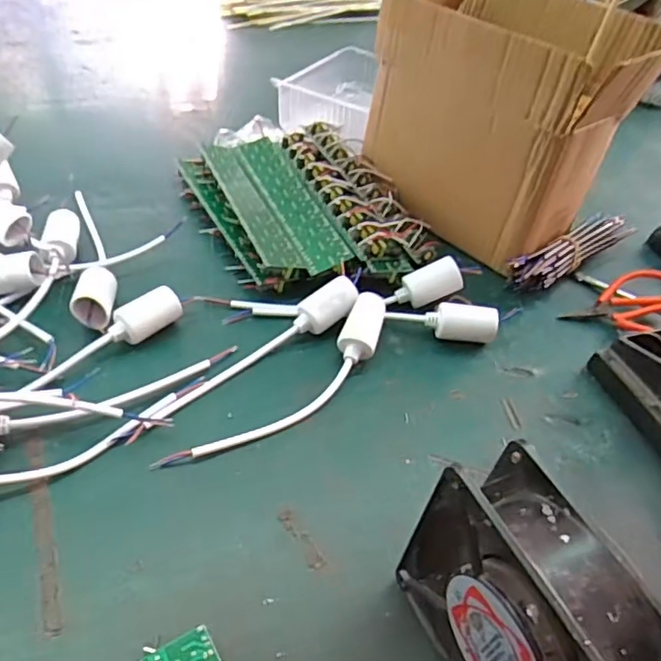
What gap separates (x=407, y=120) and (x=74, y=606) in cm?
45.1

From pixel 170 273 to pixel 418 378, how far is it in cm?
22.2

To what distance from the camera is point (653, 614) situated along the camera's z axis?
21.5 cm

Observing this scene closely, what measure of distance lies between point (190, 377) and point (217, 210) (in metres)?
0.20

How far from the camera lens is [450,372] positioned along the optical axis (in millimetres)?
449

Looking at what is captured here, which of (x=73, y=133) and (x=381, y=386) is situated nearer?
(x=381, y=386)

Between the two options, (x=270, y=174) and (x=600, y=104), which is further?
(x=270, y=174)

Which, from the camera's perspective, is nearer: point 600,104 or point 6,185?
point 600,104

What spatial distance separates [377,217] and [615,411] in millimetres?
249

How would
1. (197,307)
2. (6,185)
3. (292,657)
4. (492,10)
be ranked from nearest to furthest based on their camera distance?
(292,657), (197,307), (6,185), (492,10)

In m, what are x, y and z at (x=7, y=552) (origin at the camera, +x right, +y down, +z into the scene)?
(-0.177, 0.121, 0.310)

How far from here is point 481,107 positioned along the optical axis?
0.47 meters

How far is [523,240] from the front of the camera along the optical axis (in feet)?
1.68

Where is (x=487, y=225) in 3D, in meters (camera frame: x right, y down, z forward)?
(0.138, -0.092, 0.525)

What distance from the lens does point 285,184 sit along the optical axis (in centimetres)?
54.8

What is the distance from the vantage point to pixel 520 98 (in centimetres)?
44.6

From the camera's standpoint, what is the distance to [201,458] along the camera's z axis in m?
0.36

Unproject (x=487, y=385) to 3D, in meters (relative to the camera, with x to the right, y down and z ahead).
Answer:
(0.117, 0.041, 0.442)

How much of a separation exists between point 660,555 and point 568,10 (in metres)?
0.45

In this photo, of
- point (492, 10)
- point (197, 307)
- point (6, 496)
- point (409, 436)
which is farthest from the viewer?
point (492, 10)

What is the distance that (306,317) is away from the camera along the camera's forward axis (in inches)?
17.55

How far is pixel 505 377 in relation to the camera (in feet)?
1.48

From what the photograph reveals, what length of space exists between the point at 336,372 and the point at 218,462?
0.355ft
